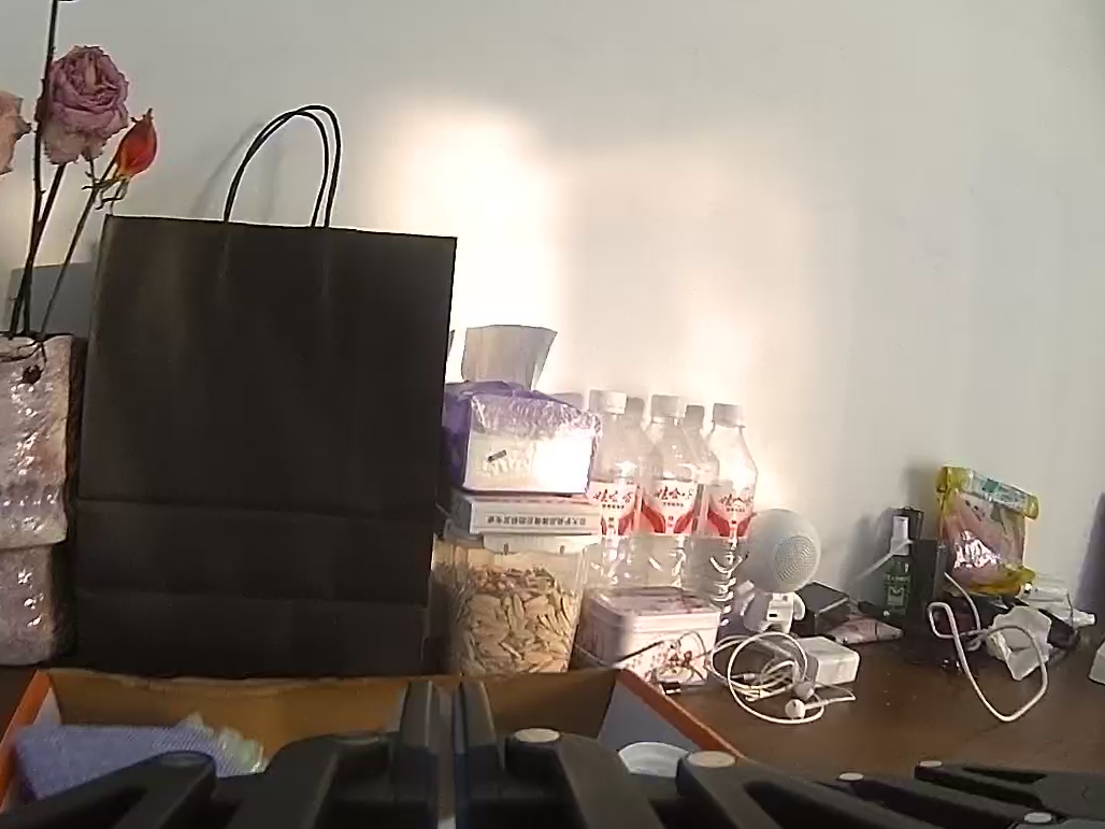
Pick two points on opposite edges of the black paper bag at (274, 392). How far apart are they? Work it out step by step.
Real size ≈ 25.1 cm
Edge pixels: (85, 379), (440, 405)
Apparent size = √((440 - 85)² + (405 - 379)²) = 356 px
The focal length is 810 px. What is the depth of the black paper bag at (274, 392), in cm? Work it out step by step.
Distance from the camera = focal length · real size / apparent size = 810 · 25.1 / 356 = 57.1 cm
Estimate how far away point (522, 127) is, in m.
0.651
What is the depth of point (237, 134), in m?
0.597
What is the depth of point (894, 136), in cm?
74.0
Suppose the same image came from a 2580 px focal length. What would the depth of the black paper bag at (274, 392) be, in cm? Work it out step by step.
Distance from the camera = focal length · real size / apparent size = 2580 · 25.1 / 356 = 181.9 cm
